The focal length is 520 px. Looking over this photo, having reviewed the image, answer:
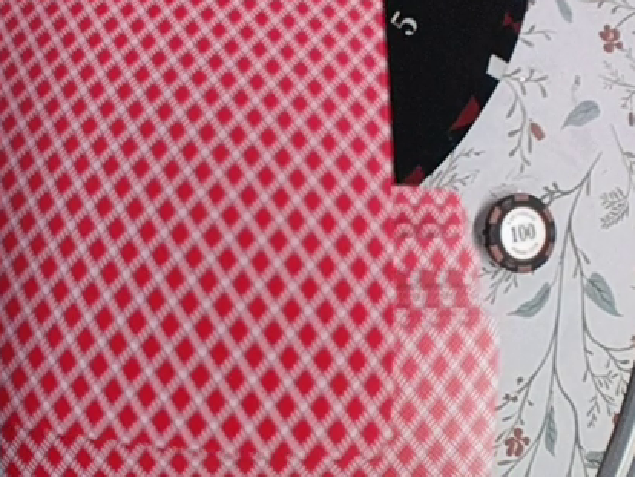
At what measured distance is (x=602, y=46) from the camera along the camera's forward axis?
0.27 meters

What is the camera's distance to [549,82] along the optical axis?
26.3 cm

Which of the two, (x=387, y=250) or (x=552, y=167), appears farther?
(x=552, y=167)

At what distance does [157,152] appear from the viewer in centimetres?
5.9

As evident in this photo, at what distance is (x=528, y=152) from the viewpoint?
0.26m

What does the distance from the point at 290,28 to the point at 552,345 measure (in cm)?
25.0

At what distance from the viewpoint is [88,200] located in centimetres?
5.6

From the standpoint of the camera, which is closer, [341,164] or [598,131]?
[341,164]

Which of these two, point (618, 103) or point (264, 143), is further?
point (618, 103)

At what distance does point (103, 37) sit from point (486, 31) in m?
0.24

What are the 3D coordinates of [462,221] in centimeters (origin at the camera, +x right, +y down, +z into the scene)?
(2.1, -0.2, 7.2)

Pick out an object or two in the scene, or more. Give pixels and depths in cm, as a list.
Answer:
- top card (158, 183): 5.8 cm

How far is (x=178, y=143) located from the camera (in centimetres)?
6.0

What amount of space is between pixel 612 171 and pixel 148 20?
10.97 inches

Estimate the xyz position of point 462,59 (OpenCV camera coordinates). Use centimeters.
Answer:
(7.7, -9.2, 25.6)

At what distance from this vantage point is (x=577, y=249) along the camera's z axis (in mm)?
264

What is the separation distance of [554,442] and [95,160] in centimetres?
28.9

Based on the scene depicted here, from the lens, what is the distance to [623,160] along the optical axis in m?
0.27
